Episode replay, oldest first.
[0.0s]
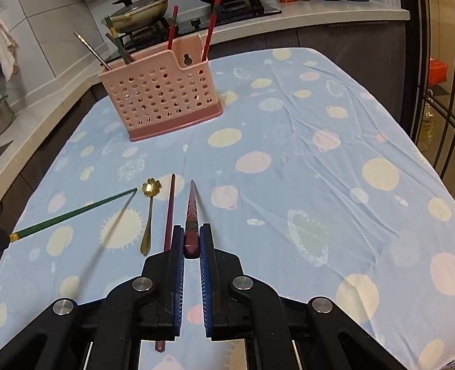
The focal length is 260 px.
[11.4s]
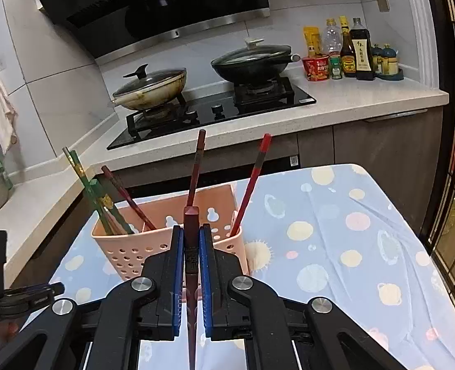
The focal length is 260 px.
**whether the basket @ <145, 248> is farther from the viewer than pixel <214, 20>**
No

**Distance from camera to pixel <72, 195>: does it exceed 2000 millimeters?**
No

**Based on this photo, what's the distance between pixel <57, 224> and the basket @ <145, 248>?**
Around 461 millimeters, point to point.

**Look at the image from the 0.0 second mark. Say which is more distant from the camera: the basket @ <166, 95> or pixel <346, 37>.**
My answer is pixel <346, 37>.

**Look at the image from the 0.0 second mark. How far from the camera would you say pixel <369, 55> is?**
Roughly 813 millimeters.

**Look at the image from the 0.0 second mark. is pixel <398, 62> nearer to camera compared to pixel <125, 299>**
No

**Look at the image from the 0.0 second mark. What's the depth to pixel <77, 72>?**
I'd estimate 927 millimeters.

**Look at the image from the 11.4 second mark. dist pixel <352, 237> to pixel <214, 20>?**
Looks like 1055 millimeters.

